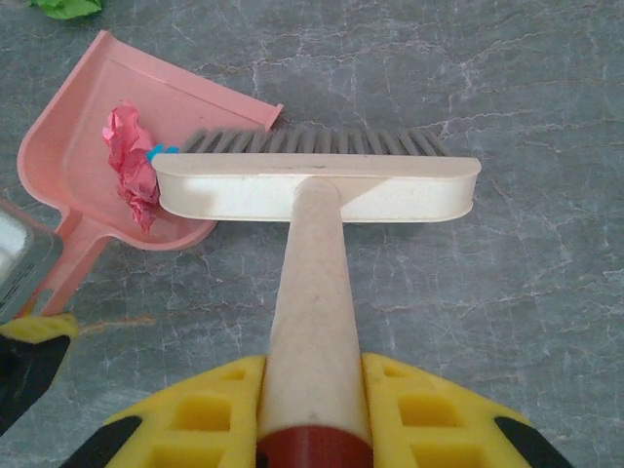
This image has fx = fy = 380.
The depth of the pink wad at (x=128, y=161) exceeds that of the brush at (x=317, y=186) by 8.5 centimeters.
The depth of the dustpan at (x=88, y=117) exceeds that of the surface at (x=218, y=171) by 10.1 centimeters.
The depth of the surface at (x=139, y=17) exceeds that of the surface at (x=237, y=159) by 10.0 centimeters.
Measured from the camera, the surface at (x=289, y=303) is 10.0 centimeters away.
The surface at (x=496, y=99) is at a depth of 25.8 centimeters.
